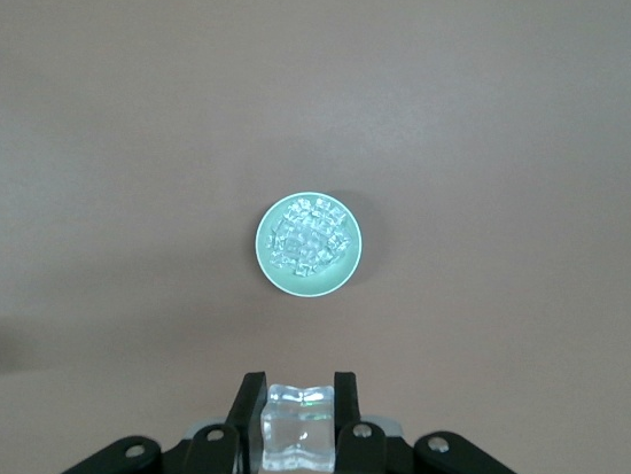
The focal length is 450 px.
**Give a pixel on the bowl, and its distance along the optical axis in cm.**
(309, 246), 58.8 cm

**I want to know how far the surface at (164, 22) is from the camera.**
about 57.8 cm

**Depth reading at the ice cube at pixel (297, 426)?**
about 14.7 cm

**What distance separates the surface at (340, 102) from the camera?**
about 59.2 cm

